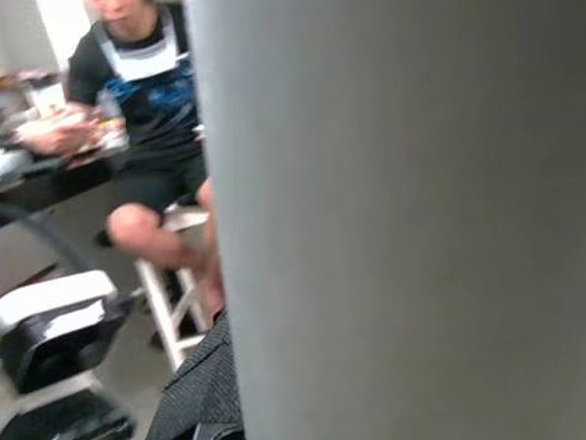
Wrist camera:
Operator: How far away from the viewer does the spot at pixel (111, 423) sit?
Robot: 0.261 meters
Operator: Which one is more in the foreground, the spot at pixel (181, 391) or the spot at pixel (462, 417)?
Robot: the spot at pixel (462, 417)
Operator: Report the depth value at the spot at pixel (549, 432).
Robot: 0.051 meters
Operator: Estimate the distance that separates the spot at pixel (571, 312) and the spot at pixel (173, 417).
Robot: 0.051 meters
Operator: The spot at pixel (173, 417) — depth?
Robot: 0.072 meters
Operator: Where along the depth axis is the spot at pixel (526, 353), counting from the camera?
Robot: 0.047 meters
